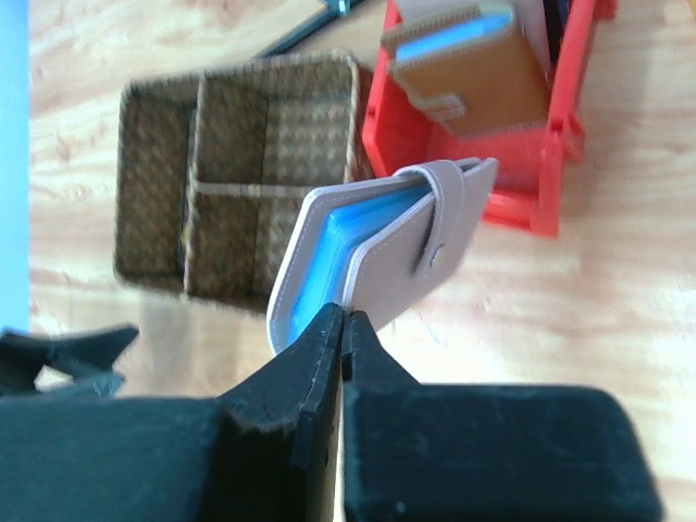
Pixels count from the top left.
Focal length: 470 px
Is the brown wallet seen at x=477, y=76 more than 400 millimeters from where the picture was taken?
nope
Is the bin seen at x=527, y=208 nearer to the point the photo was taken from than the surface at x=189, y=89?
yep
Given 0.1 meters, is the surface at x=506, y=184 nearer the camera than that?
nope
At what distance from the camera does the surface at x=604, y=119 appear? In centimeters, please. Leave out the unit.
28.8
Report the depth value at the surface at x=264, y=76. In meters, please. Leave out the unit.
0.371
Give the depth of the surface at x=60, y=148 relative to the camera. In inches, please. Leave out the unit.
25.9
